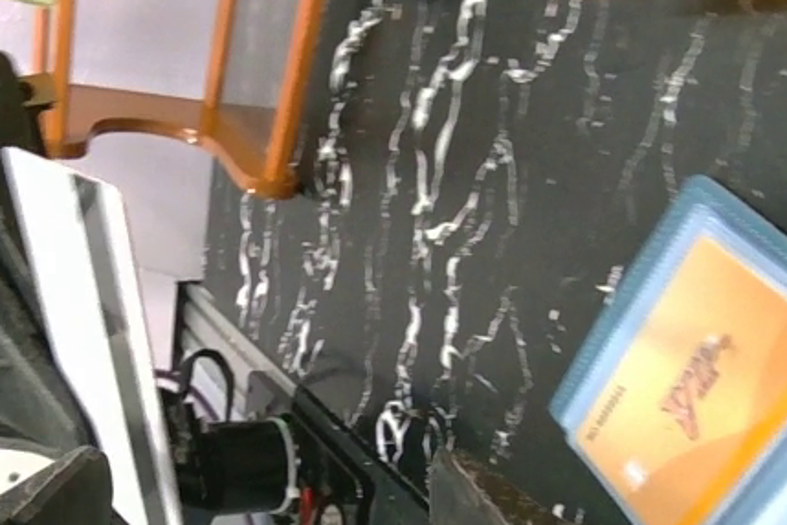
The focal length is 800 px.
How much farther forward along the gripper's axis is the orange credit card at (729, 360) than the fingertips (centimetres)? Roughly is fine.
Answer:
Roughly 6 centimetres.
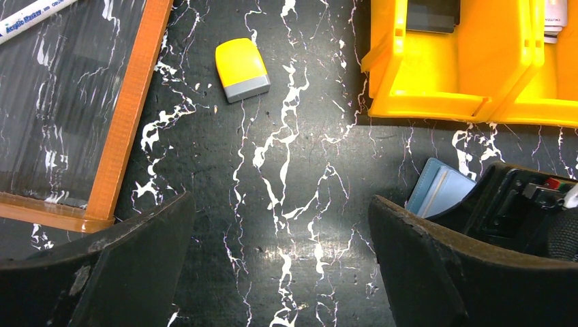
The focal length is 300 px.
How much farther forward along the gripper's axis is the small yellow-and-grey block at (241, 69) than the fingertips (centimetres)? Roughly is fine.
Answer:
Roughly 16 centimetres.
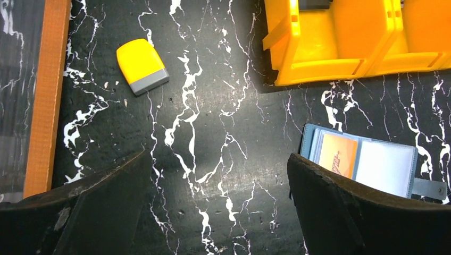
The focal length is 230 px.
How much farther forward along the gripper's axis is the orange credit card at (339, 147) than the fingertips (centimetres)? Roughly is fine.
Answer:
Roughly 9 centimetres.
